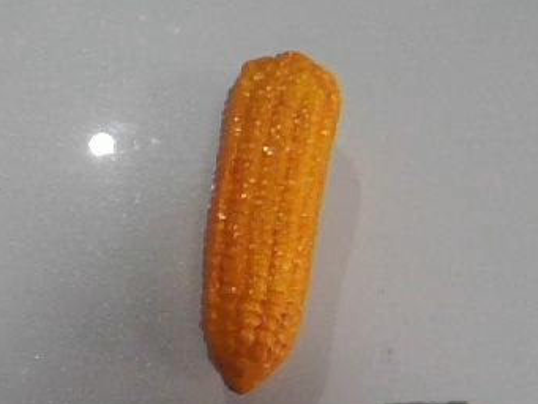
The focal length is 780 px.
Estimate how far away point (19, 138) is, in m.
0.357
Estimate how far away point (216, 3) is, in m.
0.375
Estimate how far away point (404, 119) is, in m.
0.341
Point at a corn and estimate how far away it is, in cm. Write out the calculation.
Position in the image: (284, 104)
Endpoints: (231, 389), (293, 52)
Size in pixels = √((293 - 231)² + (389 - 52)²) = 343 px
Actual size ≈ 13.5 cm
Distance from the camera = focal length · actual size / size in pixels = 780 · 13.5 / 343 = 30.7 cm
